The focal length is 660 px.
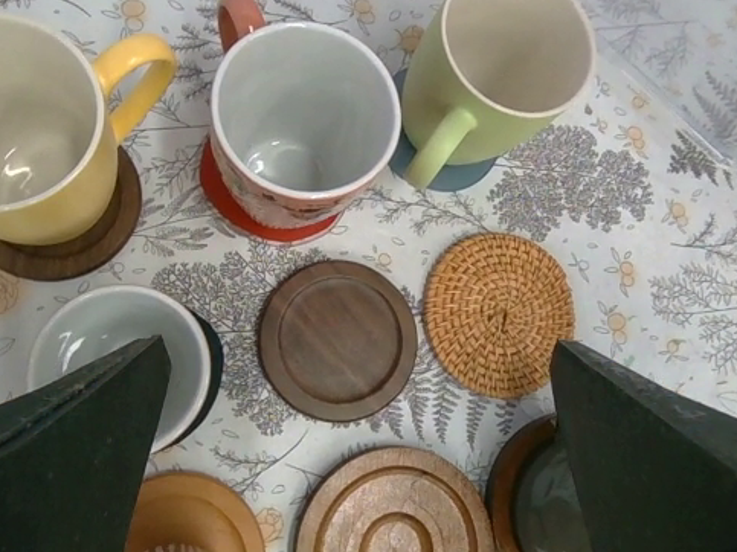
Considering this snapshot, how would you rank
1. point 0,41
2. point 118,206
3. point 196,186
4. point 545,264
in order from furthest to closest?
point 545,264 → point 196,186 → point 118,206 → point 0,41

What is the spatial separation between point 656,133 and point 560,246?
11.6 cm

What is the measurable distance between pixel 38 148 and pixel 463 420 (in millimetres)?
279

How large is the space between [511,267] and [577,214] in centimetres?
6.4

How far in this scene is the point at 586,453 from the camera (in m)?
0.126

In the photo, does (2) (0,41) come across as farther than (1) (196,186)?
No

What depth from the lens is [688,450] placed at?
8.7cm

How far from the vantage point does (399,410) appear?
37.2cm

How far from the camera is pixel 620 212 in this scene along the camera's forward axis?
17.03 inches

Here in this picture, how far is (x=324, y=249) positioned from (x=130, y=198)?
0.109 meters

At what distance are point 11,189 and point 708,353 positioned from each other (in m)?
0.431

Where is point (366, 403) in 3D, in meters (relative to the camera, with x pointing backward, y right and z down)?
(-0.362, -0.001, 0.070)

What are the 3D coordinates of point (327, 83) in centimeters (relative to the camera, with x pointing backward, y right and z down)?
(-31.5, -2.0, -9.3)

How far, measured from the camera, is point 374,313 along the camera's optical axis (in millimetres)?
373

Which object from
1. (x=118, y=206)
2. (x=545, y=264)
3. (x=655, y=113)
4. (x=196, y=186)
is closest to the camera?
(x=118, y=206)

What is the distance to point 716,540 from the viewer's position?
0.264ft

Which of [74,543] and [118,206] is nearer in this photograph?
[74,543]

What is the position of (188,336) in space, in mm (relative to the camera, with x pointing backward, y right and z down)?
(-269, -74, 25)

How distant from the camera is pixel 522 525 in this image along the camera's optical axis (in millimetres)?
356

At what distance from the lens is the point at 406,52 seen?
0.415m

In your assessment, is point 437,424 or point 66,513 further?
point 437,424

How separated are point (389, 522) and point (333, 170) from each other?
19.2 centimetres

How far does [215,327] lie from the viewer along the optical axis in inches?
14.01
